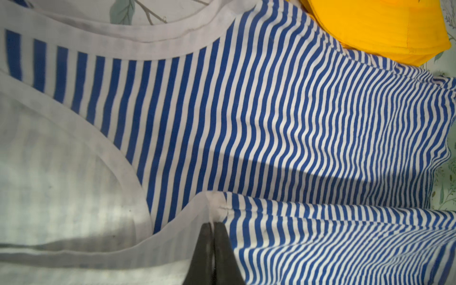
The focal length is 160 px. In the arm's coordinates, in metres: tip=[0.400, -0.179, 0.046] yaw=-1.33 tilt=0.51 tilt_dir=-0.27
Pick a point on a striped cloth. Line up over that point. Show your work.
Striped cloth: pixel (268, 114)
Spot straight below the gripper: (200, 205)
Gap right in the image ≈ 0.064 m
Gap up in the image ≈ 0.074 m
Image right, in the arm's axes = (cos(yaw), sin(yaw)) = (cos(-1.33), sin(-1.33)) = (0.238, -0.971)
Image up, in the arm's axes = (-sin(yaw), cos(yaw)) = (0.971, 0.238)
Move = gap right × image right + gap up × image up = 0.064 × (0.238, -0.971) + 0.074 × (0.971, 0.238) = (0.087, -0.045) m
Goal = tip + move = (0.400, -0.179) + (0.087, -0.045) = (0.487, -0.224) m
Length of the move = √(0.087² + (-0.045)²) = 0.098 m
Lined up before moving (within 0.02 m)? 0.098 ≥ 0.02, so no
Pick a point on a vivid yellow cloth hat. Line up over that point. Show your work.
Vivid yellow cloth hat: pixel (398, 30)
Spot straight below the gripper: (200, 205)
Gap right in the image ≈ 0.216 m
Gap up in the image ≈ 0.161 m
Image right, in the arm's axes = (cos(yaw), sin(yaw)) = (cos(-1.33), sin(-1.33)) = (0.238, -0.971)
Image up, in the arm's axes = (-sin(yaw), cos(yaw)) = (0.971, 0.238)
Move = gap right × image right + gap up × image up = 0.216 × (0.238, -0.971) + 0.161 × (0.971, 0.238) = (0.208, -0.171) m
Goal = tip + move = (0.400, -0.179) + (0.208, -0.171) = (0.608, -0.350) m
Length of the move = √(0.208² + (-0.171)²) = 0.269 m
Lined up before moving (within 0.02 m)? 0.269 ≥ 0.02, so no
